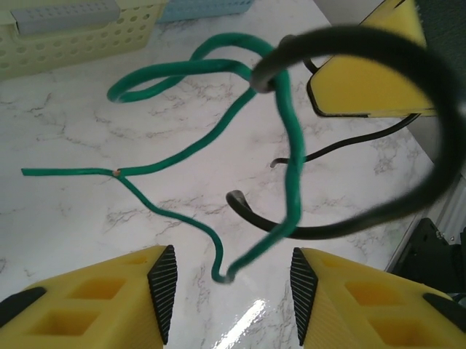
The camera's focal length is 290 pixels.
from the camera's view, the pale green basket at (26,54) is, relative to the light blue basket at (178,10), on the left.
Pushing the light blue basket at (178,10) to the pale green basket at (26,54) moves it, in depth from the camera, closer
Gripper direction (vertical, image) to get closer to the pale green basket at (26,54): up.
